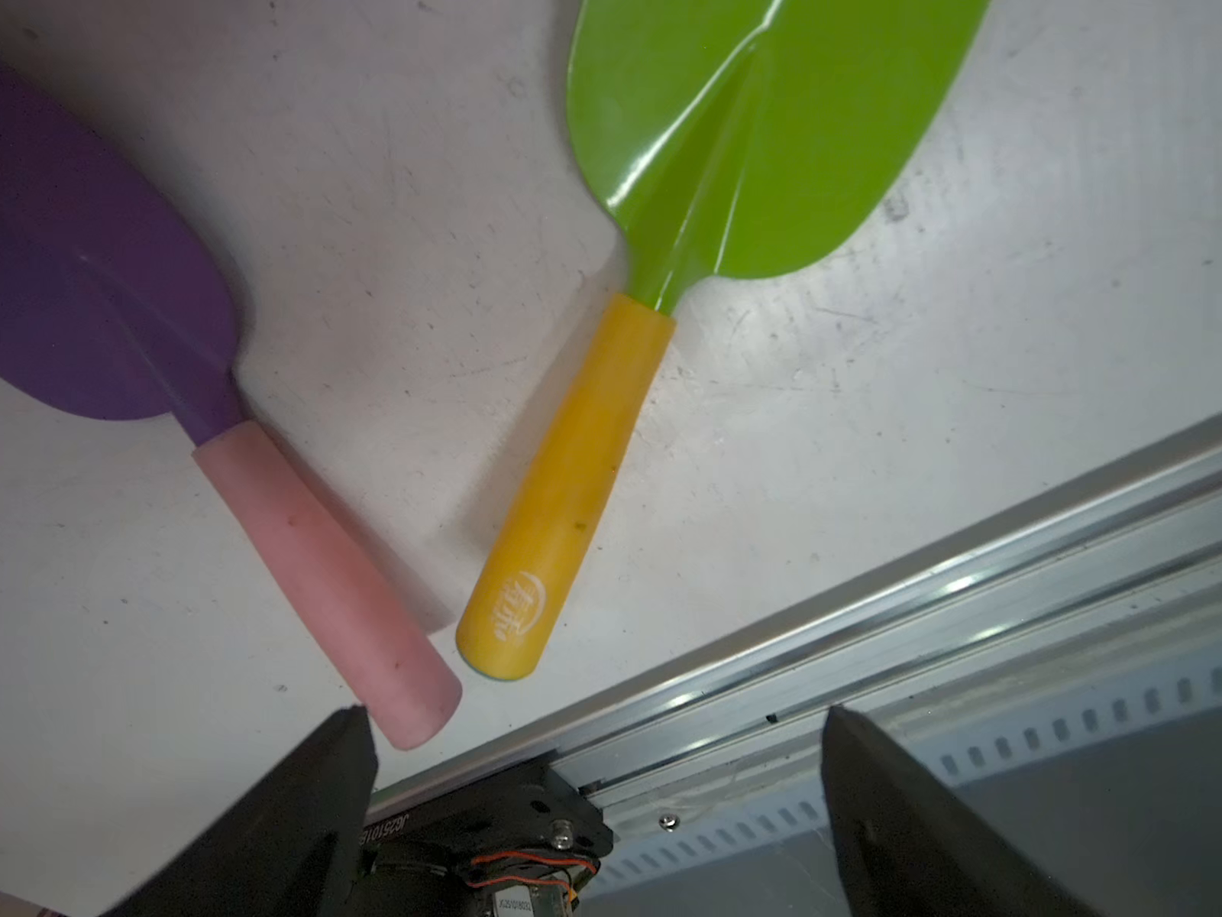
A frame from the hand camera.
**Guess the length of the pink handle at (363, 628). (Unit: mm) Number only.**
99

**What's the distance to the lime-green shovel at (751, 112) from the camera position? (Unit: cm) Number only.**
10.5

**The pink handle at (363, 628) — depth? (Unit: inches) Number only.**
5.8

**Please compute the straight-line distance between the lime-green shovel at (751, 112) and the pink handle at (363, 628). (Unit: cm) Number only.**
15.5

